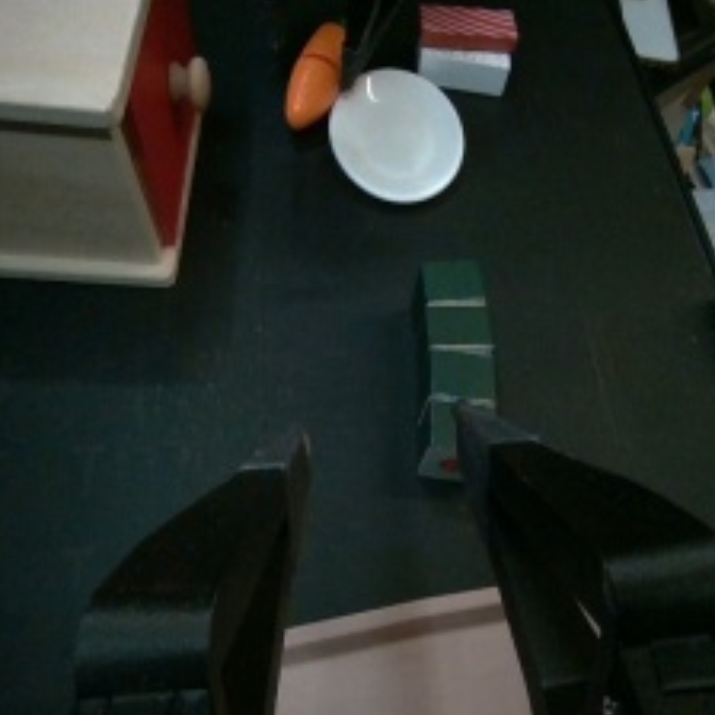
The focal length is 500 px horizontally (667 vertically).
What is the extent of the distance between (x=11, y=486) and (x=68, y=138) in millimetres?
147

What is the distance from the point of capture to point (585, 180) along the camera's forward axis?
0.39 meters

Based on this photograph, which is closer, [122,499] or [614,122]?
[122,499]

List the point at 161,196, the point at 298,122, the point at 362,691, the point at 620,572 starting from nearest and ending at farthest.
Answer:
the point at 620,572, the point at 362,691, the point at 161,196, the point at 298,122

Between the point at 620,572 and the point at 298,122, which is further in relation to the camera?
the point at 298,122

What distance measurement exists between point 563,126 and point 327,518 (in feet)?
1.03

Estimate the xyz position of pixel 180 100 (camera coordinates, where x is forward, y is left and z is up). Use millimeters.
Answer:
(336, 118, 128)

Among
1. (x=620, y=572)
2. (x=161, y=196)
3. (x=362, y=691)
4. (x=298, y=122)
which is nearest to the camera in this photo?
(x=620, y=572)

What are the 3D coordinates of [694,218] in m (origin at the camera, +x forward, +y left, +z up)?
(0.386, -0.268, 0.083)

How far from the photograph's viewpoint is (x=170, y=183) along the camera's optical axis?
323 mm

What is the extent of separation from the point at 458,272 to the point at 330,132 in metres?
0.15

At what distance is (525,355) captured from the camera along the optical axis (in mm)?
330

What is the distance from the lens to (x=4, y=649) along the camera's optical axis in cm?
25.2

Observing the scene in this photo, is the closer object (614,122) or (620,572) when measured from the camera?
(620,572)

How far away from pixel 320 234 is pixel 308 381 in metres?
0.09

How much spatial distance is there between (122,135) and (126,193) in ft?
0.10

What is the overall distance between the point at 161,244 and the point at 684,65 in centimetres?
112.7

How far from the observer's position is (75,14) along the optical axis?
25.3cm

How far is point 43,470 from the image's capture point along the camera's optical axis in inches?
11.19

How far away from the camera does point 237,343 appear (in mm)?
320

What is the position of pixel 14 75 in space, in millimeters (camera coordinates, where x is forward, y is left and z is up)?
(237, 160, 99)

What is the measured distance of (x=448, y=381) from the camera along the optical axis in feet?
0.89

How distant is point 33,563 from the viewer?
26.7cm
